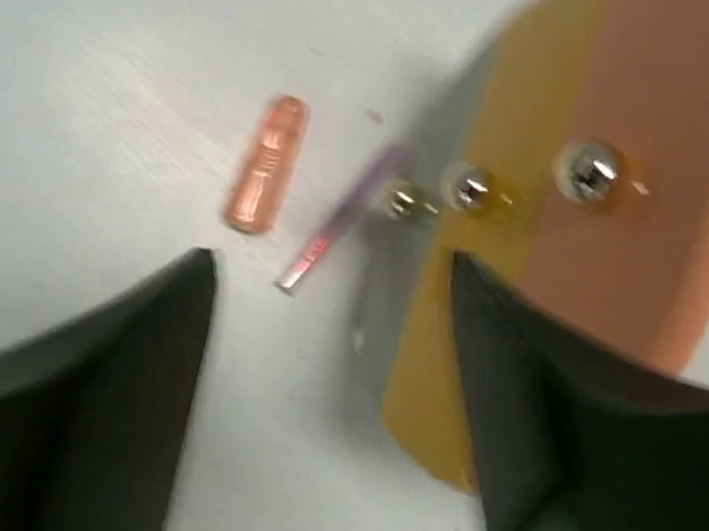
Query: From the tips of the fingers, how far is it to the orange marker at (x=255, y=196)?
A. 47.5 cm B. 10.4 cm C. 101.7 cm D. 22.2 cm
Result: D
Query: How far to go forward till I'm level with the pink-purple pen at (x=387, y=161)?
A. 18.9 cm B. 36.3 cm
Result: A
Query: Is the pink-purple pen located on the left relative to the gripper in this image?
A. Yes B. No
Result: B
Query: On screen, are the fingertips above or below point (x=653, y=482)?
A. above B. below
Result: A
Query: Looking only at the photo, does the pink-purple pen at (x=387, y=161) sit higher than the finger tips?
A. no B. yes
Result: B
